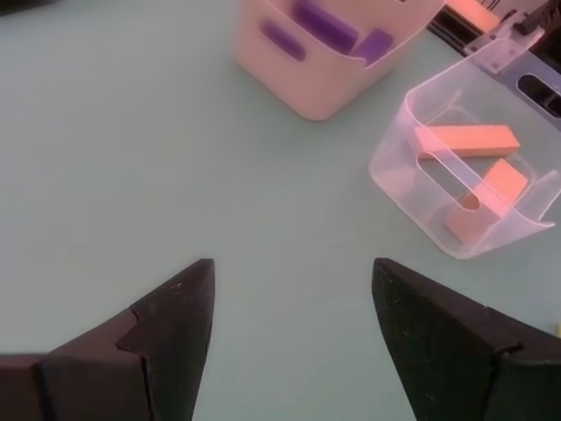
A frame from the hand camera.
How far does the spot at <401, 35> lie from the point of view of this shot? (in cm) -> 45.1 cm.
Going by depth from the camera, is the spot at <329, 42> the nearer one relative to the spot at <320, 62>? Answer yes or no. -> No.
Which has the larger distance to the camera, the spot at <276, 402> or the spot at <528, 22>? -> The spot at <528, 22>.
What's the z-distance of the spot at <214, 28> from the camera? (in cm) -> 39.1 cm.
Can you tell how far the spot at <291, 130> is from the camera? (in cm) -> 34.9 cm.
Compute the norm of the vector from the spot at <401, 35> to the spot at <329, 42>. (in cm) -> 10.0 cm.
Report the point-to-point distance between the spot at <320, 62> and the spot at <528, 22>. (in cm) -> 37.5 cm.
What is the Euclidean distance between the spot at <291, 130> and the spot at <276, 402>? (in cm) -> 22.5 cm.
